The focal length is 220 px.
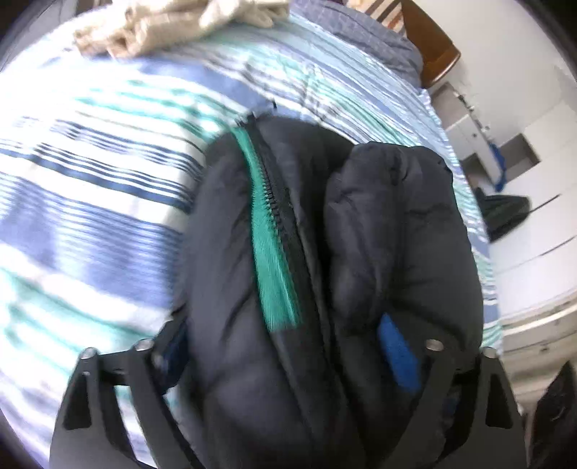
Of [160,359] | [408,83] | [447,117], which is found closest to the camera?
[160,359]

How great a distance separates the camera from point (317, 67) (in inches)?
15.91

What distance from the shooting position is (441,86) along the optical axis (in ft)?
3.93

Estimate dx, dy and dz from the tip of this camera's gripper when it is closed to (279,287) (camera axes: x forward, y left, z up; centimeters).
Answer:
(-4.5, 0.3, 1.6)

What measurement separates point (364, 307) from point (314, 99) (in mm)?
343

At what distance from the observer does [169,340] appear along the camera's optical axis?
71 mm

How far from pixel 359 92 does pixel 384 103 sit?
0.14 meters

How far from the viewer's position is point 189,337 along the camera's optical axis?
82mm

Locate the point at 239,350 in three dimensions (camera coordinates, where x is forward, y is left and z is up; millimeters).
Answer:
(74, 18, -41)

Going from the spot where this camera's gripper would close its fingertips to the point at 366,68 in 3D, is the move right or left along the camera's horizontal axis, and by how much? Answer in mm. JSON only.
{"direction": "right", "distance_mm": 308}

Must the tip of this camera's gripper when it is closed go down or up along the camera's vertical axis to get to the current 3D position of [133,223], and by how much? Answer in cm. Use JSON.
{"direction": "up", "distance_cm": 4.5}

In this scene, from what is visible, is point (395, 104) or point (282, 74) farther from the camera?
point (395, 104)

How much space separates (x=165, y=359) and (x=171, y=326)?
20 millimetres

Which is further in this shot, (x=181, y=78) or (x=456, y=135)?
(x=456, y=135)

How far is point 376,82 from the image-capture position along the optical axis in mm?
599

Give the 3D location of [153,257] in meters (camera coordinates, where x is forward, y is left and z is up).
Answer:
(0.130, 0.089, -0.012)

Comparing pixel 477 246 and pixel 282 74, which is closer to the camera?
pixel 282 74

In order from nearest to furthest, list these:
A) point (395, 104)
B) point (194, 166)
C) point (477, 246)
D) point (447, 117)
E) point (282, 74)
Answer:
point (194, 166), point (282, 74), point (477, 246), point (395, 104), point (447, 117)

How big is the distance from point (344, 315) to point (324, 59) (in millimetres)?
649

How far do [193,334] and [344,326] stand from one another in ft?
0.21

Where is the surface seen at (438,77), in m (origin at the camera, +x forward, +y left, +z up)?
(1.031, -1.133, 1.206)

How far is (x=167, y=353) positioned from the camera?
0.06 m

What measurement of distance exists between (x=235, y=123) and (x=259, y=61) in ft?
0.67

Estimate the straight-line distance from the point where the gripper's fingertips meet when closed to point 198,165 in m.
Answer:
0.13

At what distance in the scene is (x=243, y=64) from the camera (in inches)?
10.39

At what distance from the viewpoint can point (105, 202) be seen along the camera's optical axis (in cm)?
11.9

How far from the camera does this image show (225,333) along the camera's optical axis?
0.255ft
